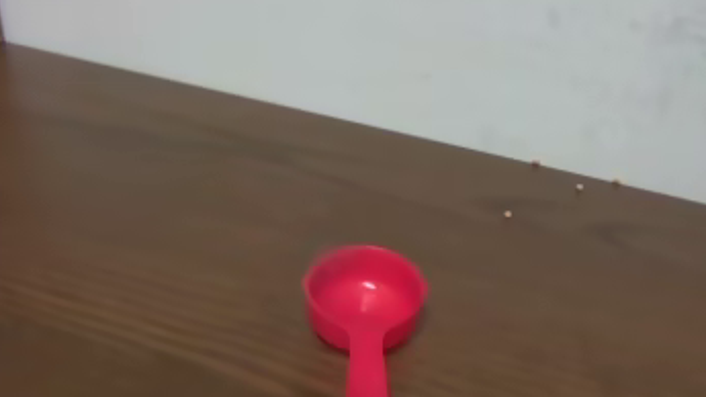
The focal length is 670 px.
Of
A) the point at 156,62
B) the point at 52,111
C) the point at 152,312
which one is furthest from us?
the point at 156,62

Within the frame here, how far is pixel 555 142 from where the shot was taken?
59.1 cm

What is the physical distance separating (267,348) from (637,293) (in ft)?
0.820

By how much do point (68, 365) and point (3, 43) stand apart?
0.497m

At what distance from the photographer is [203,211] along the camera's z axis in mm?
480

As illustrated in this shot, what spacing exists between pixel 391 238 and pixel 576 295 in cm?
13.3

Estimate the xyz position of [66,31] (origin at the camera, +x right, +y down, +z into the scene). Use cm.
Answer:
(-27.1, -16.0, 71.1)

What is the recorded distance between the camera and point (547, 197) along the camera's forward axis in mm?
546

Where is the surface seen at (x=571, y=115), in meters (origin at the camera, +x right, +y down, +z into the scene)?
(0.195, -0.074, 0.575)

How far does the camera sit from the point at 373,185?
1.760ft

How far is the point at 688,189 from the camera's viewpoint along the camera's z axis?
566mm

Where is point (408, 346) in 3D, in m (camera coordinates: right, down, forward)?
(0.031, 0.083, 0.368)

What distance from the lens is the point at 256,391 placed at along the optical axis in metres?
0.332

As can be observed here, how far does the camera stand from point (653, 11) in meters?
0.517

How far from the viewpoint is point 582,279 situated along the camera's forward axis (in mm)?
441

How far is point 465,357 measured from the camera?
0.363m

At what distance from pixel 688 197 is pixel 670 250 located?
0.364 ft

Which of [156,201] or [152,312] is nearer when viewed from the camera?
[152,312]

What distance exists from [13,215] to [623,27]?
0.465 metres

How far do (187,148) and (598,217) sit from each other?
337 mm

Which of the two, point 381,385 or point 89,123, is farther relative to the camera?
point 89,123

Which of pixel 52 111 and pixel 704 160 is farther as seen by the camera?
pixel 52 111

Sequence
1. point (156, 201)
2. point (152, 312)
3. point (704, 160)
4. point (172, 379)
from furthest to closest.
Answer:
point (704, 160) → point (156, 201) → point (152, 312) → point (172, 379)
